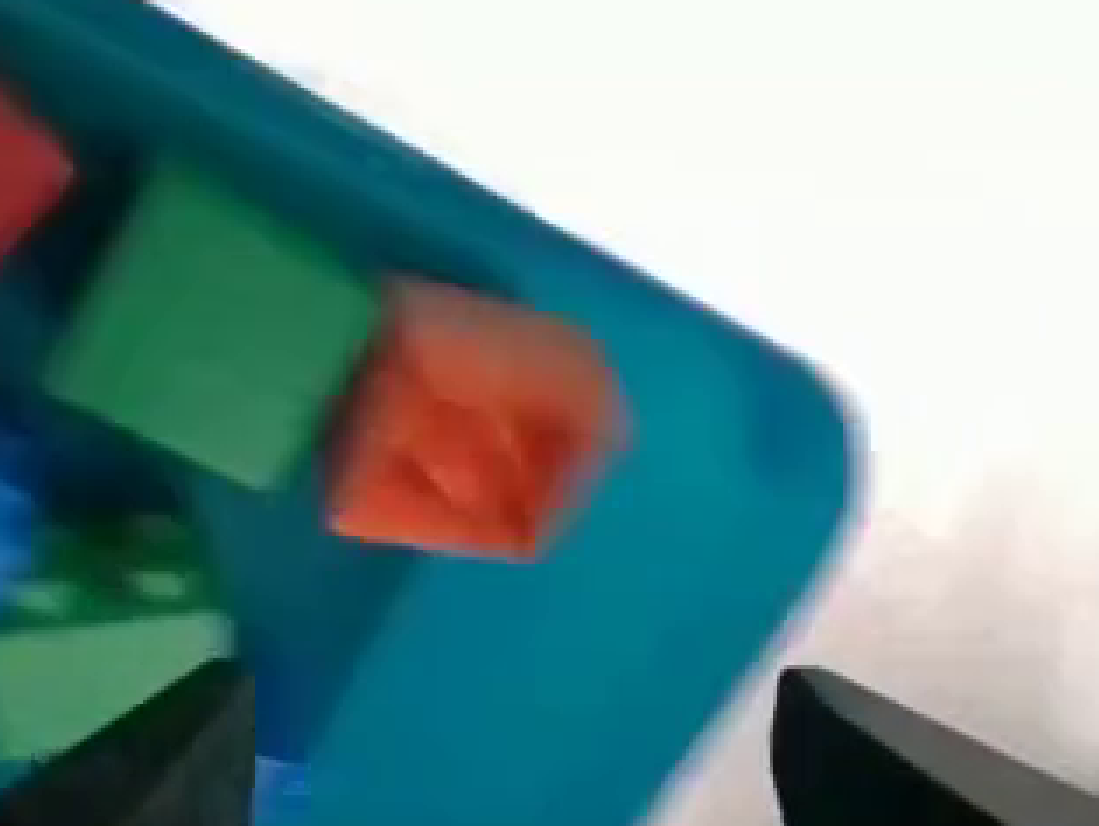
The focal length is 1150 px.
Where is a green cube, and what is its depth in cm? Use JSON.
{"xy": [208, 320], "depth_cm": 13.4}
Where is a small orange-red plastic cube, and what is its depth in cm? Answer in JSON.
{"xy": [470, 421], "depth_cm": 15.1}
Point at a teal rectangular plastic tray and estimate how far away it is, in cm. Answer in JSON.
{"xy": [666, 649], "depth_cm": 14.8}
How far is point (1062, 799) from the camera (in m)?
0.074
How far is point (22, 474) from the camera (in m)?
0.146
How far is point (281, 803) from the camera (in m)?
0.197
